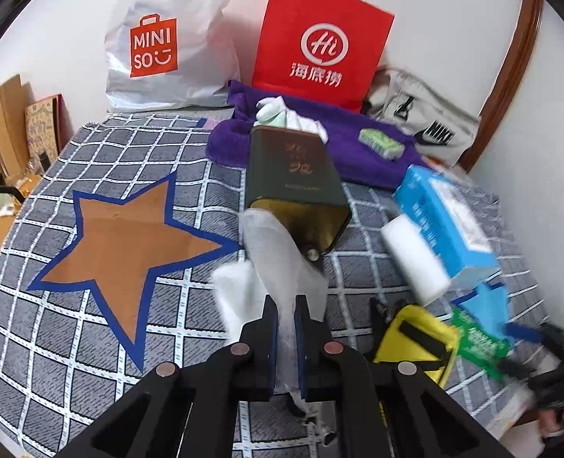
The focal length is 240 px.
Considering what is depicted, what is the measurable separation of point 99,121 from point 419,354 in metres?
0.518

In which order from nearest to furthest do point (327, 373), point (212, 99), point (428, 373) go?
point (327, 373), point (428, 373), point (212, 99)

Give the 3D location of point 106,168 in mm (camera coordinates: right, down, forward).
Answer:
(-217, -79, 230)

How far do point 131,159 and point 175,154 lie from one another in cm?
5.9

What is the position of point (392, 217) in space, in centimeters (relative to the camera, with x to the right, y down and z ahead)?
(14.0, -1.5, 28.1)

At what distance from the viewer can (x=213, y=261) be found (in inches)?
7.35

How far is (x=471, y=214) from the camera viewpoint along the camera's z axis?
0.798 feet

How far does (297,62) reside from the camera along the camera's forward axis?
1.177ft

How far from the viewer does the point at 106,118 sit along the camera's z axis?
0.949 feet

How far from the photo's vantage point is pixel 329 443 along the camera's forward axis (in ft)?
0.359

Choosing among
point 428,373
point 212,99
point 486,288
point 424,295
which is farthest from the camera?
point 212,99

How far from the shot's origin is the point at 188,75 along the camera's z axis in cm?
29.6

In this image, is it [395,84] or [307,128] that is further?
[395,84]

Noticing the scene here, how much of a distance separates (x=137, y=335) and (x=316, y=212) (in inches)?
6.21

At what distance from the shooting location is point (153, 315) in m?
0.144

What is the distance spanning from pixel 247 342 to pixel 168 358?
9.1cm

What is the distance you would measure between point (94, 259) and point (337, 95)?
46.9 centimetres

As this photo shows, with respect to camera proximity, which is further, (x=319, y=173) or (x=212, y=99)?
(x=212, y=99)

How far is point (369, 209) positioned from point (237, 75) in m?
0.334

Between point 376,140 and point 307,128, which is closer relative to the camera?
point 307,128

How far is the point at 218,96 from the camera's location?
35.5 cm

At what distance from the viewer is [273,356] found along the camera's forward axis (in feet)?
0.239

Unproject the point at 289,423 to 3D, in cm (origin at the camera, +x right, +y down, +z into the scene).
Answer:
(0.5, 12.6, 11.7)
